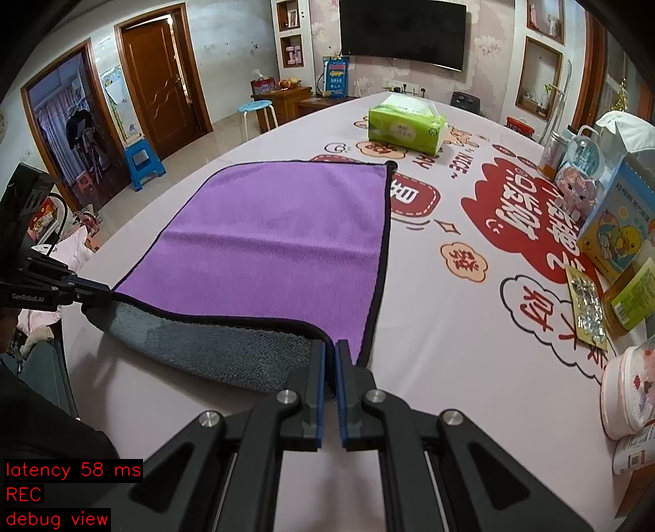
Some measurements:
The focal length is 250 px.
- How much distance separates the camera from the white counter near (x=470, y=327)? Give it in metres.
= 0.20
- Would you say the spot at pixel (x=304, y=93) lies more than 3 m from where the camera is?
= No
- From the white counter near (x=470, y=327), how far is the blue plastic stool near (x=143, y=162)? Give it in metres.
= 3.12
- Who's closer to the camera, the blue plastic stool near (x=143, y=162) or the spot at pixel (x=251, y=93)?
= blue plastic stool near (x=143, y=162)
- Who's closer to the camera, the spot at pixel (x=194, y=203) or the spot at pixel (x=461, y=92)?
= spot at pixel (x=194, y=203)
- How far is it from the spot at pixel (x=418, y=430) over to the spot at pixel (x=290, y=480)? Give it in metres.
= 0.13
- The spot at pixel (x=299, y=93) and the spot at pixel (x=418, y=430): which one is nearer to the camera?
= spot at pixel (x=418, y=430)
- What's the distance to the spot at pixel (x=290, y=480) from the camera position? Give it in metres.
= 0.13
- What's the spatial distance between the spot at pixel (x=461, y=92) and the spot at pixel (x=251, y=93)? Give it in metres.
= 2.99
